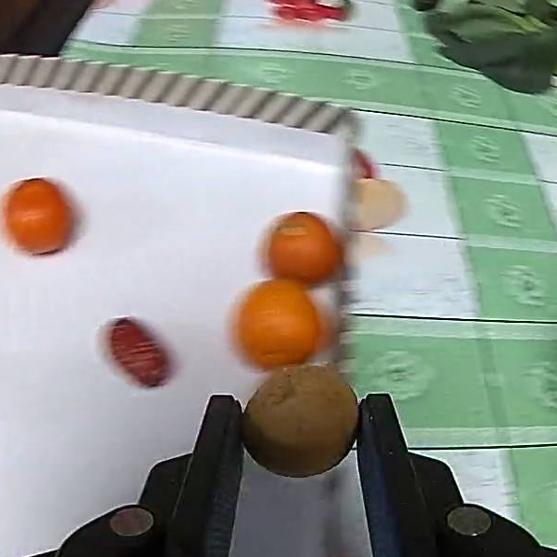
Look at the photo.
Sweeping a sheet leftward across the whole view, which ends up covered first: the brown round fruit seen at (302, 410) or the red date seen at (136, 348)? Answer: the brown round fruit
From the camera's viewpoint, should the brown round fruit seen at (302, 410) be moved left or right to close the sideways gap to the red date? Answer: left
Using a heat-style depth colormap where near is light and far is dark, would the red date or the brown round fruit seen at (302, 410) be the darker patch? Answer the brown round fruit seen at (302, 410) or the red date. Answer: the red date
